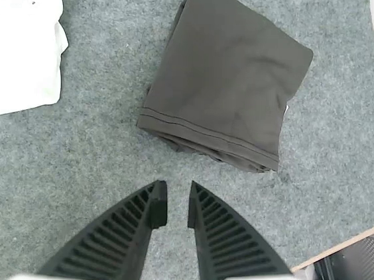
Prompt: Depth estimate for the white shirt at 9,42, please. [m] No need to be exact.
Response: 0.26 metres

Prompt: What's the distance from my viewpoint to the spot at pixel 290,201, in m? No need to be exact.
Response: 0.34 metres

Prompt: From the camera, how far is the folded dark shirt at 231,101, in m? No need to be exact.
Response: 0.31 metres

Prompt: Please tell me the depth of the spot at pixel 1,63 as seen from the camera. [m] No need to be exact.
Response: 0.26 metres

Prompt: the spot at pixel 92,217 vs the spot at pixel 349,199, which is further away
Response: the spot at pixel 349,199

